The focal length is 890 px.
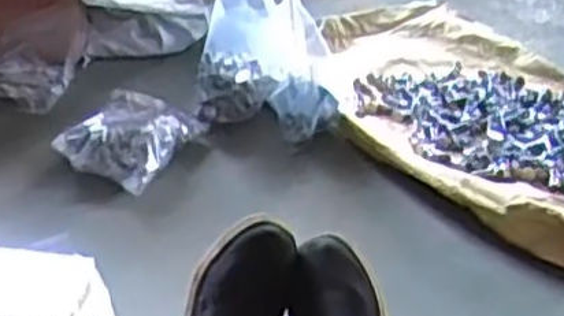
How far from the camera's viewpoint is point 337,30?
5.421ft

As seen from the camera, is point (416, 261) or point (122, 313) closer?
point (122, 313)

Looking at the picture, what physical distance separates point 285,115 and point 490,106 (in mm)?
365

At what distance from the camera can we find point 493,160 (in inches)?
52.73

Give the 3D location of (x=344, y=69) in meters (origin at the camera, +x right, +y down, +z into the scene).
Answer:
(0.110, -0.157, 1.557)

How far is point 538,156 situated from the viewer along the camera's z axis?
1.351 meters

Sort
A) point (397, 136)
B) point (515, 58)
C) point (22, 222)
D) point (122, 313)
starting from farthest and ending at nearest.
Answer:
1. point (515, 58)
2. point (397, 136)
3. point (22, 222)
4. point (122, 313)

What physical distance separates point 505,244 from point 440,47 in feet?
1.887

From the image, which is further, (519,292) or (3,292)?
(519,292)

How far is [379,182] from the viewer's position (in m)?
1.278

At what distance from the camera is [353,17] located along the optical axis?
1.690 meters

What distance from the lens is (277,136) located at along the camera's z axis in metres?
1.343

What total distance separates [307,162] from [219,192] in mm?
155

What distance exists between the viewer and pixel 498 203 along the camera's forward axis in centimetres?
117.2

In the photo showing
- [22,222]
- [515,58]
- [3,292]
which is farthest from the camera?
[515,58]

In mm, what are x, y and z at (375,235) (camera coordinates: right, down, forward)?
(122, 102, 1166)

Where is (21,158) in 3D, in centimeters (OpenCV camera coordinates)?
(-36.3, 0.0, 123.1)

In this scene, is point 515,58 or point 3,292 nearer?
point 3,292

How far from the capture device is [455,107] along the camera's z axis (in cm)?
146.7

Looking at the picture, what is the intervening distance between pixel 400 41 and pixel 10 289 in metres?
0.988

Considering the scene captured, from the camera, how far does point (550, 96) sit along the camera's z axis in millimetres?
1511

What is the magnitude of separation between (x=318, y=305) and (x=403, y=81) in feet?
2.554

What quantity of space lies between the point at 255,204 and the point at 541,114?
53.7 centimetres
